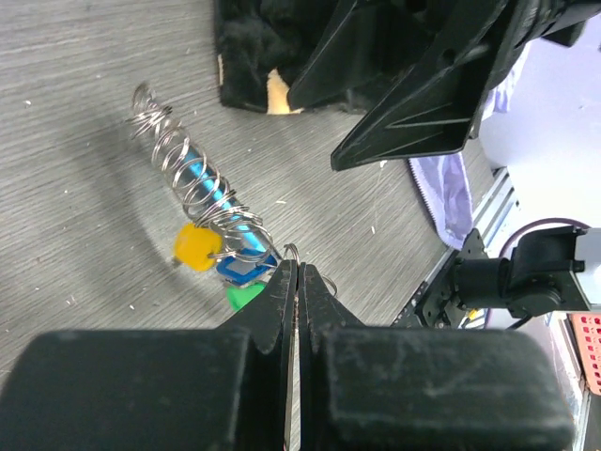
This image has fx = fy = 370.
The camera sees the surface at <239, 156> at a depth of 11.6 inches.
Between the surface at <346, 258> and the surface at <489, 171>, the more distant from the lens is the surface at <489, 171>.
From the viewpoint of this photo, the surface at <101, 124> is 9.0 inches away.
